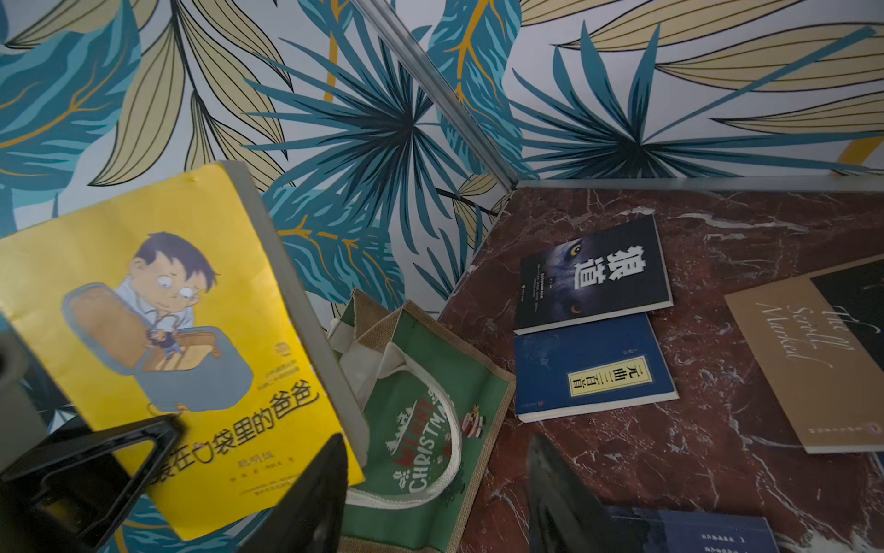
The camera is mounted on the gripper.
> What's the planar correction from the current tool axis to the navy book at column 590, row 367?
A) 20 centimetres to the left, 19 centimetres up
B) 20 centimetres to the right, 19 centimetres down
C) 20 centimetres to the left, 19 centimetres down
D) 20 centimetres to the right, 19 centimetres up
B
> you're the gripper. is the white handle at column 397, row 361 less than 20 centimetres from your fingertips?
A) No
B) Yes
A
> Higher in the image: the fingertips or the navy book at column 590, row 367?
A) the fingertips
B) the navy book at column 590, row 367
B
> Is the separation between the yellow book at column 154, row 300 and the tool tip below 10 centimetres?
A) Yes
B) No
B
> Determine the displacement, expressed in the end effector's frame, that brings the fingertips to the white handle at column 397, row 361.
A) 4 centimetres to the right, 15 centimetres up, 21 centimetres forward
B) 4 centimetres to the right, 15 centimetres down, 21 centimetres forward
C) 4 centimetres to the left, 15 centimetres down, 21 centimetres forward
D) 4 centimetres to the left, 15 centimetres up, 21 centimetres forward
C
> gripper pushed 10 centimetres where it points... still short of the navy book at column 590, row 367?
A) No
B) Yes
B
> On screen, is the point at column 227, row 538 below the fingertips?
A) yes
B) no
A
